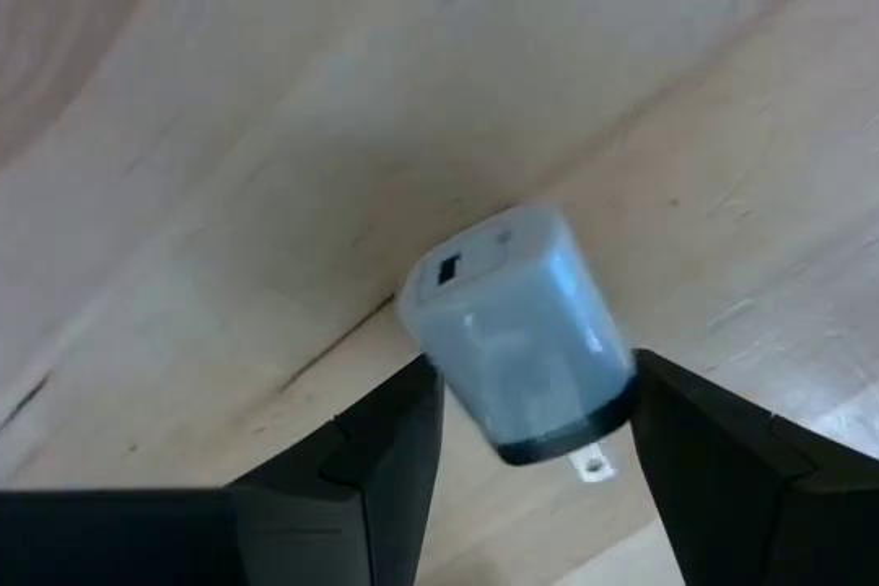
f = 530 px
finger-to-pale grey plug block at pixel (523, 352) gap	2 cm
